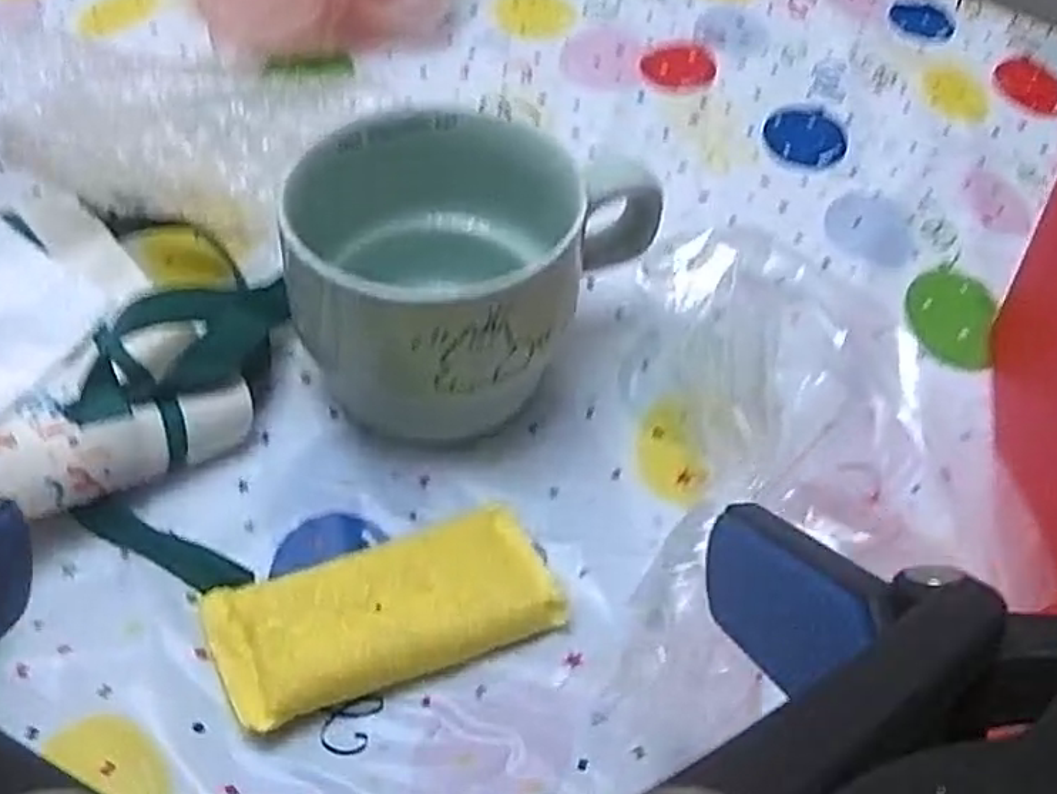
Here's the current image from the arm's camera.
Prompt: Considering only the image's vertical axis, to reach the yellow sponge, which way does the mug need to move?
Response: down

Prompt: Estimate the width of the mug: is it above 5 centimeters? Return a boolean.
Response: True

